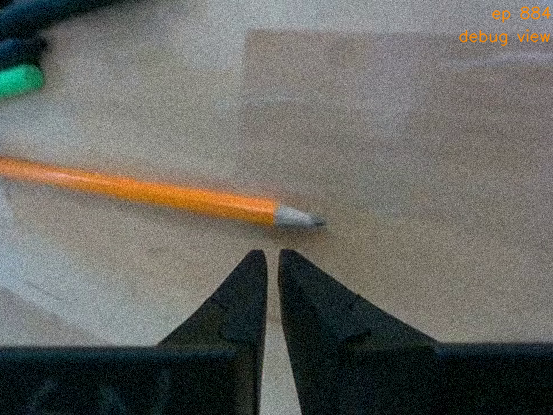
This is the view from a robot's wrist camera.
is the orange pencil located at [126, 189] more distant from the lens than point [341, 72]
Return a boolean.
True
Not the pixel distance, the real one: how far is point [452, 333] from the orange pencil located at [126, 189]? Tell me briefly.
Around 11.2 centimetres.
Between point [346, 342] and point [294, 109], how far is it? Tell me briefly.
Close to 6.5 centimetres.
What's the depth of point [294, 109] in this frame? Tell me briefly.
Estimated at 10.3 centimetres.
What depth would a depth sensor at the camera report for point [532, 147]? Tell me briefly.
8.6 centimetres.
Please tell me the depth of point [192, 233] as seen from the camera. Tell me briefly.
That's 13.0 centimetres.
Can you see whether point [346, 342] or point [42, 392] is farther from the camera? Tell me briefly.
point [346, 342]
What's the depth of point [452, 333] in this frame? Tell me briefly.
Maybe 10.5 centimetres.
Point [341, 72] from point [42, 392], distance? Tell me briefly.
I'd say 9.0 centimetres.
